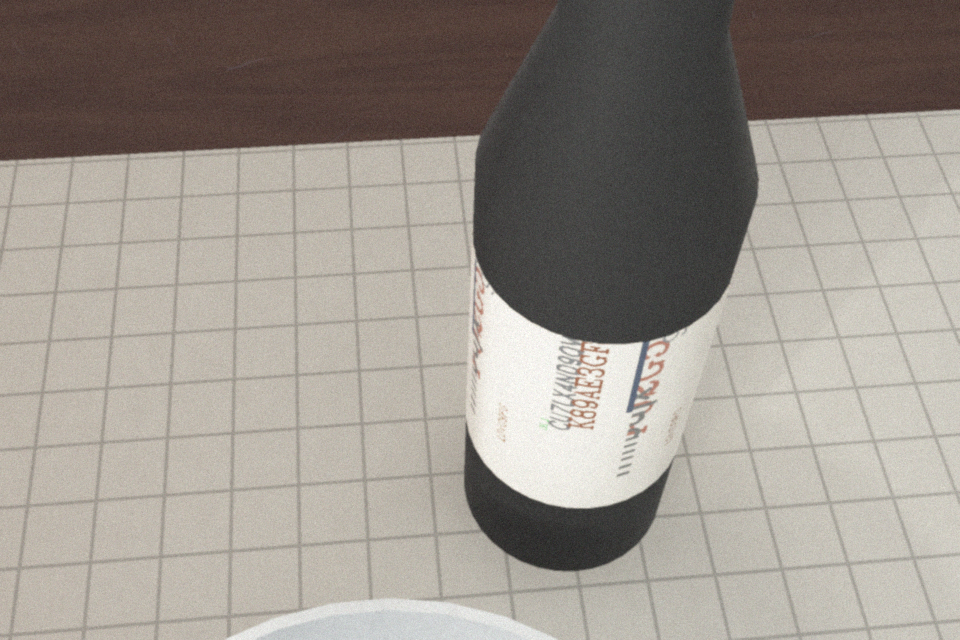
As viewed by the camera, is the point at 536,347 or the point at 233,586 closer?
the point at 536,347

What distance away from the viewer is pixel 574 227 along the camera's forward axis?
0.763ft

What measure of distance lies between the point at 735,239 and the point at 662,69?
1.85 inches

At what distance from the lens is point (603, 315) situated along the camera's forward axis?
9.72 inches

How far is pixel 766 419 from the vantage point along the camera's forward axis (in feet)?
1.248

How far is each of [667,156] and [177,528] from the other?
201 mm

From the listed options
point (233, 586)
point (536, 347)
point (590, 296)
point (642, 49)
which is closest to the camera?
point (642, 49)

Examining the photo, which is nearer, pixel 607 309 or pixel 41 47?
pixel 607 309

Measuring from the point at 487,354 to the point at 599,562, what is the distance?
9.4 centimetres

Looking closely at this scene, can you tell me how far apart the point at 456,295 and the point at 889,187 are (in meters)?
0.167

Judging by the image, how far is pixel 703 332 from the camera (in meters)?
0.267

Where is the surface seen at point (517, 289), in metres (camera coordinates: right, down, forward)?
(0.008, -0.006, 0.253)

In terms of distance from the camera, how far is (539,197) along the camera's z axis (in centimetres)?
23.4

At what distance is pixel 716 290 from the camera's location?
0.255 metres

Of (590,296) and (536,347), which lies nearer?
(590,296)

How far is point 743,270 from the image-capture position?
0.416 meters

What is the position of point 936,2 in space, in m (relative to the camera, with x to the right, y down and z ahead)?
(0.282, -0.196, 0.742)

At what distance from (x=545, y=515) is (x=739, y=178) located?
12.1 cm

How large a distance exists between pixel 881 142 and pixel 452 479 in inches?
8.53

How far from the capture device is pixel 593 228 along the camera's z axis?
0.231 meters

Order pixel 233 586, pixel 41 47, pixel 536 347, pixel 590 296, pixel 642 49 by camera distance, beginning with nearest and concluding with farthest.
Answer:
pixel 642 49 → pixel 590 296 → pixel 536 347 → pixel 233 586 → pixel 41 47

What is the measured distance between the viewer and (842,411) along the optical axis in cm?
38.3

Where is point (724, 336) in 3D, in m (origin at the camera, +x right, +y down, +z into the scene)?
(0.081, 0.005, 0.399)
